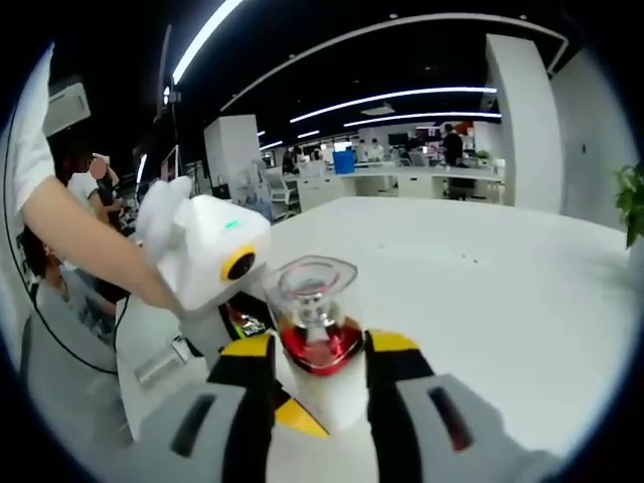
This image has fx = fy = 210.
Depth check: which is nearer the camera, the spot at (x=420, y=129) or the spot at (x=326, y=284)? the spot at (x=326, y=284)
How much farther into the scene does the spot at (x=262, y=199) lie than the spot at (x=298, y=252)? 318.0 centimetres
How far are the spot at (x=449, y=172) and the spot at (x=326, y=284) from each other? 249.9 centimetres
So how far is the spot at (x=413, y=203) from the spot at (x=262, y=199)? 328.5 centimetres
How far is the spot at (x=248, y=332) to the spot at (x=298, y=252)? 28.9 centimetres
What's the front-to-back distance from the spot at (x=248, y=332) to the spot at (x=413, y=203), relative to the camera? 56.4 centimetres
